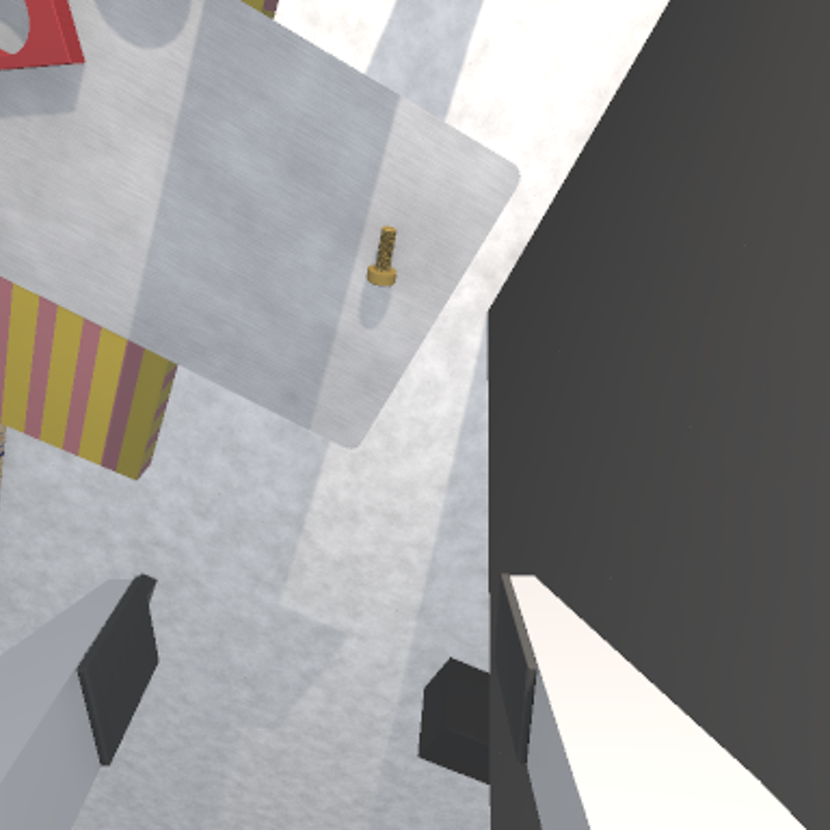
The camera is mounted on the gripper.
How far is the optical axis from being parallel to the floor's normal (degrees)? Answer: 32
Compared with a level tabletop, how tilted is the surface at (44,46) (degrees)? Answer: 0
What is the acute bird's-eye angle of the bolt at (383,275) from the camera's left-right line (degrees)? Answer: 79
